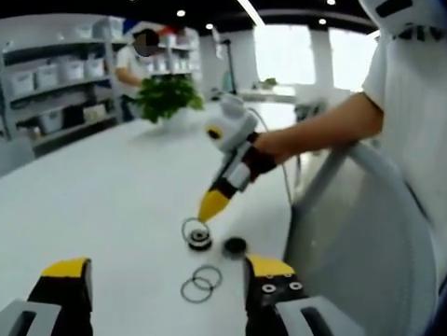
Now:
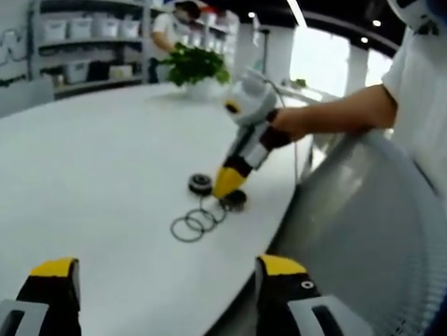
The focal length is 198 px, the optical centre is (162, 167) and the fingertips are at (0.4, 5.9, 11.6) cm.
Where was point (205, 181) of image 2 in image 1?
[204, 237]
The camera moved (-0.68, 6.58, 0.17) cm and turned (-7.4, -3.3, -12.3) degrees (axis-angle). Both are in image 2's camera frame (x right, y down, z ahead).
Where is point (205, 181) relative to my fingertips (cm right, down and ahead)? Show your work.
In image 1: (204, 237)
Lens distortion: too large to triangulate
Estimated depth: about 32.1 cm
Right of the camera = (x - centre x) * depth / focal length = (205 - 162) * 32.1 / 198 = 7.0 cm
Down from the camera = (y - centre y) * depth / focal length = (181 - 167) * 32.1 / 198 = 2.3 cm
Offset = (right, down, depth) - fingertips = (7.0, 2.3, 32.1) - (0.4, 5.9, 11.6) = (6.6, -3.6, 20.5) cm
If I closed now, would that point be between the fingertips? no
